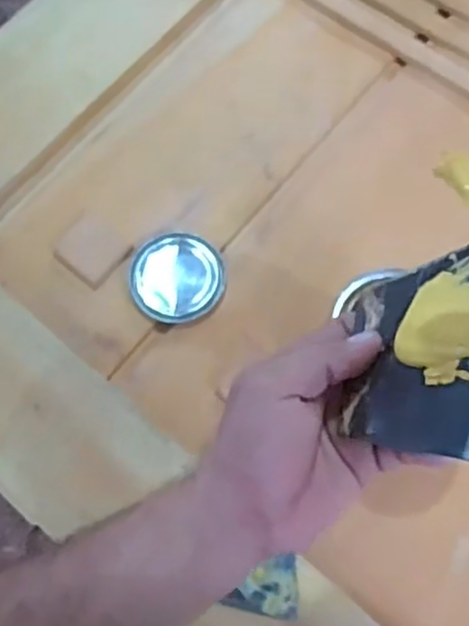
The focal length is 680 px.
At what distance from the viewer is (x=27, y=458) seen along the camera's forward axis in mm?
610

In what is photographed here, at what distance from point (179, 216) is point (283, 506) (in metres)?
0.418

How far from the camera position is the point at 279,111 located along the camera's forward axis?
0.745 m

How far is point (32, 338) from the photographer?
0.647 m

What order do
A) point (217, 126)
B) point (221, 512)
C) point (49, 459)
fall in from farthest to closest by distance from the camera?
1. point (217, 126)
2. point (49, 459)
3. point (221, 512)

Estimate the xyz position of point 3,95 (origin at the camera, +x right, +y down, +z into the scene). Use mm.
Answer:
(-262, -247, 732)

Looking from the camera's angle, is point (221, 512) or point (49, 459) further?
point (49, 459)

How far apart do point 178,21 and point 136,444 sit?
49.4cm

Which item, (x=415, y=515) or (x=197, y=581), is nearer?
(x=197, y=581)

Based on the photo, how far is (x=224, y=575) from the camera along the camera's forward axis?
352 millimetres

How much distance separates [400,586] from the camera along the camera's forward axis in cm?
61.4

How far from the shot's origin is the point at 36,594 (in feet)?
1.166

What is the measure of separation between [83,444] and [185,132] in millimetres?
348

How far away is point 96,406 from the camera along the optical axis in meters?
0.643

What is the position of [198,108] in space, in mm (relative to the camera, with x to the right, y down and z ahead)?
(-41, -229, 742)

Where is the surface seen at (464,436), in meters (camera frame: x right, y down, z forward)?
(0.099, 0.053, 0.309)

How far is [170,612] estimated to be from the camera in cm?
35.7

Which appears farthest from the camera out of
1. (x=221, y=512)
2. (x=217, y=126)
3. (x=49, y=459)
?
(x=217, y=126)

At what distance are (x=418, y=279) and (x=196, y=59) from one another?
49.6 centimetres

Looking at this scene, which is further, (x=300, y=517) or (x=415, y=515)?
(x=415, y=515)

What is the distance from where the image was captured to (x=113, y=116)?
742 millimetres

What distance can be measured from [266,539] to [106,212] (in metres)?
0.441

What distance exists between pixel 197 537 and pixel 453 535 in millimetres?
355
